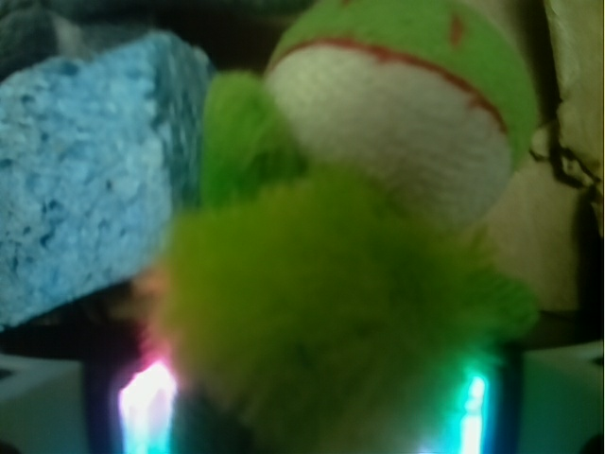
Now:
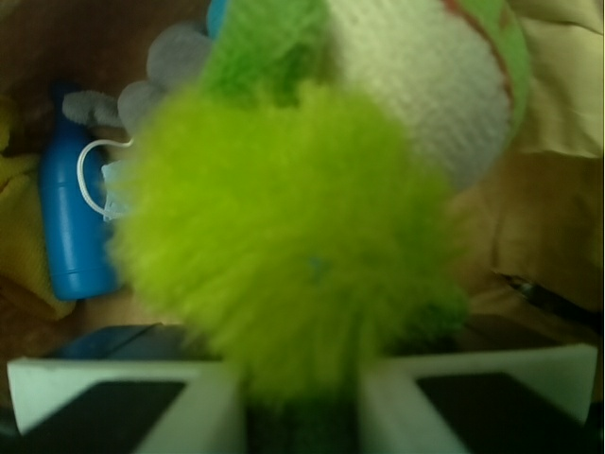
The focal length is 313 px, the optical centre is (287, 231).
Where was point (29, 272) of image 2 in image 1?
out of view
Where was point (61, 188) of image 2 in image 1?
out of view
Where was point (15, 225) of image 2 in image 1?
out of view
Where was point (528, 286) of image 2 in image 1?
out of view
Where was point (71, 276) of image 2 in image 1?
out of view
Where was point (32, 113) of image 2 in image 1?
out of view
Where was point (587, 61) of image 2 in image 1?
out of view
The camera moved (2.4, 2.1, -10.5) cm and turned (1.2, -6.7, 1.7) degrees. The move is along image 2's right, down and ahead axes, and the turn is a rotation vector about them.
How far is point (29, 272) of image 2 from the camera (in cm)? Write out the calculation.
Same point in image 1: out of view, so can't triangulate
Estimated depth ≈ 14.3 cm
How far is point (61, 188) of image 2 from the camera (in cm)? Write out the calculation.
Same point in image 1: out of view, so can't triangulate
Estimated depth ≈ 13.8 cm
